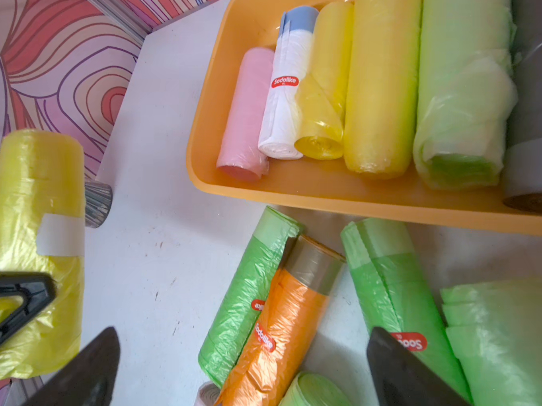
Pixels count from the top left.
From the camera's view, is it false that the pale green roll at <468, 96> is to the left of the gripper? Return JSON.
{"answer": "yes"}

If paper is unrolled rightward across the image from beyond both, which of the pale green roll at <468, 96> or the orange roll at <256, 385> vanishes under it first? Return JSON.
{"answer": "the orange roll"}

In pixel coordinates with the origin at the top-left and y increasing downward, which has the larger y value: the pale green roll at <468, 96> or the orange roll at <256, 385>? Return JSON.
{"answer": "the orange roll"}

